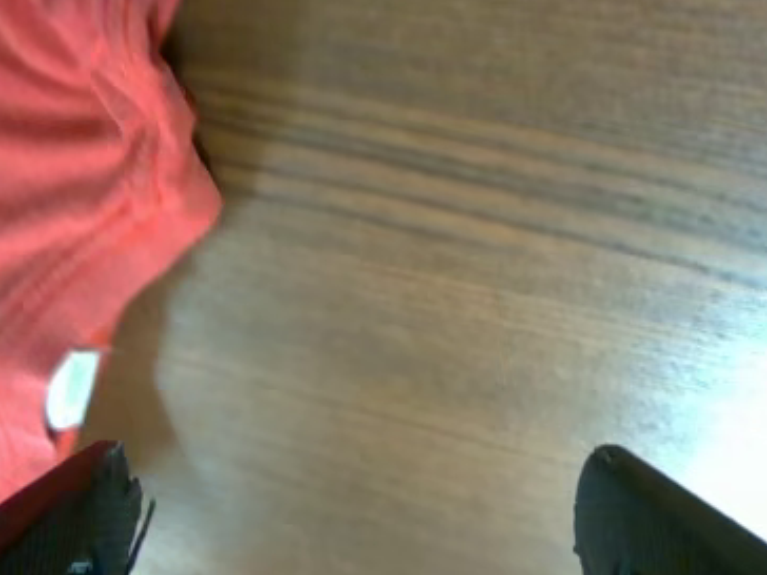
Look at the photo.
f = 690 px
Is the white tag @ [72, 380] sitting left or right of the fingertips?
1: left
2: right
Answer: 1
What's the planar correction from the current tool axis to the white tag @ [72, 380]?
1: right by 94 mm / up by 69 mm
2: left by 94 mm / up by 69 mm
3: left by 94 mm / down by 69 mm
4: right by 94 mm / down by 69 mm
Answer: 3
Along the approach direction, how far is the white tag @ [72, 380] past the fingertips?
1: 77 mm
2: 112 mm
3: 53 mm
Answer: 2
